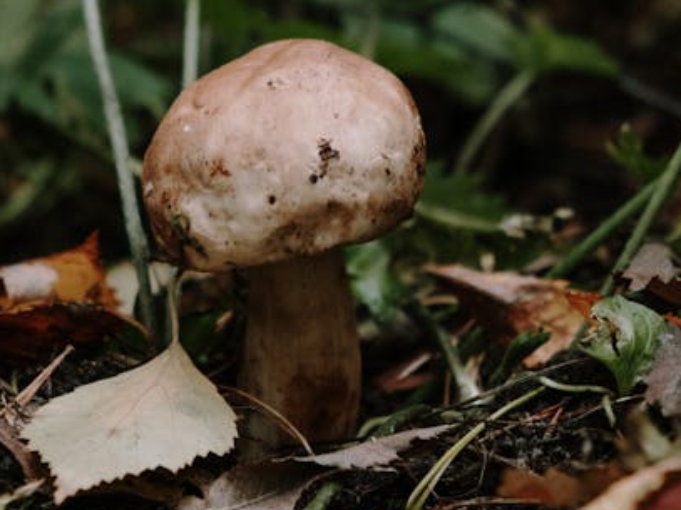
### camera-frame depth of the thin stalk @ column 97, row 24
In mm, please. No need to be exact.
414

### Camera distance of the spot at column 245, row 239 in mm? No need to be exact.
338

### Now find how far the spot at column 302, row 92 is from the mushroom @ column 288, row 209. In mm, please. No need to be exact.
25

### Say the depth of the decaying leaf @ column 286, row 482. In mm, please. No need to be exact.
352

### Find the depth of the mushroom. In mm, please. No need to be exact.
335

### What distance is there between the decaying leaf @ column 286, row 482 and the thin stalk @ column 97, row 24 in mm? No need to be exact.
131

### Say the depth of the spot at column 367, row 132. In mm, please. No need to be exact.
340

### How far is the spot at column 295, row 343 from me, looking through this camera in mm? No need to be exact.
376

